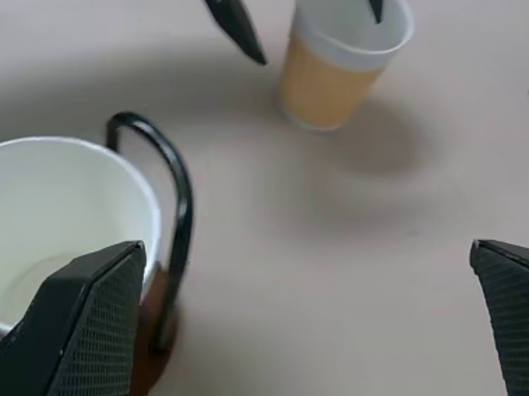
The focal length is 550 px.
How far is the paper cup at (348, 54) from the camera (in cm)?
32.7
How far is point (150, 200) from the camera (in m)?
0.207
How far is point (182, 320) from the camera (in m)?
0.292
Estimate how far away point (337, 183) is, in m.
0.368
